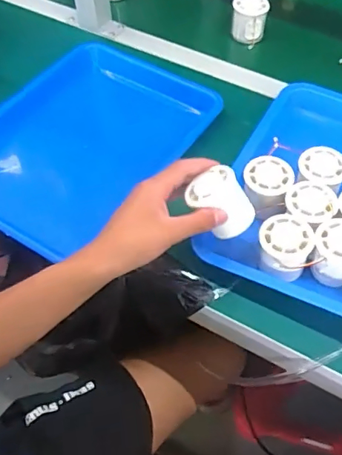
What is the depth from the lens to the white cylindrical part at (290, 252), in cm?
54.0
